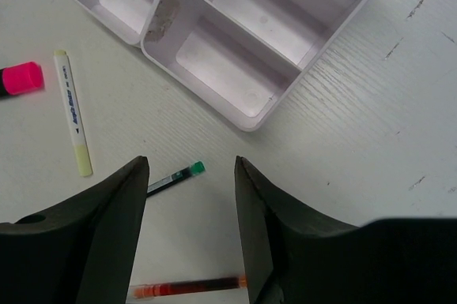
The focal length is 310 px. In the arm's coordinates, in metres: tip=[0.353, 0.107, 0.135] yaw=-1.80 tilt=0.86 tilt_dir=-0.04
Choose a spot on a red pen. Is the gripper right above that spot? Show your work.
Red pen: pixel (187, 287)
Where the gripper would land: (228, 141)
Offset right in the picture ≈ -0.035 m
Offset up in the picture ≈ -0.136 m
Picture right, in the arm's axes = (cos(yaw), sin(yaw)) = (cos(-1.80), sin(-1.80)) = (-0.227, -0.974)
Picture up, in the arm's axes = (-sin(yaw), cos(yaw)) = (0.974, -0.227)
Move = offset right * picture right + offset up * picture up = -0.035 * (-0.227, -0.974) + (-0.136) * (0.974, -0.227) = (-0.125, 0.065) m
New position = tip + move = (0.353, 0.107) + (-0.125, 0.065) = (0.228, 0.172) m
Distance to move = sqrt((-0.125)^2 + 0.065^2) = 0.141 m
Lined up (within 0.02 m)? 0.141 >= 0.02, so no
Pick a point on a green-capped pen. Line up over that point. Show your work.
Green-capped pen: pixel (179, 176)
Where the gripper would land: (228, 141)
Offset right in the picture ≈ -0.042 m
Offset up in the picture ≈ -0.031 m
Picture right, in the arm's axes = (cos(yaw), sin(yaw)) = (cos(-1.80), sin(-1.80)) = (-0.227, -0.974)
Picture up, in the arm's axes = (-sin(yaw), cos(yaw)) = (0.974, -0.227)
Move = offset right * picture right + offset up * picture up = -0.042 * (-0.227, -0.974) + (-0.031) * (0.974, -0.227) = (-0.021, 0.048) m
New position = tip + move = (0.353, 0.107) + (-0.021, 0.048) = (0.332, 0.155) m
Distance to move = sqrt((-0.021)^2 + 0.048^2) = 0.052 m
Lined up already (within 0.02 m)? 0.052 >= 0.02, so no
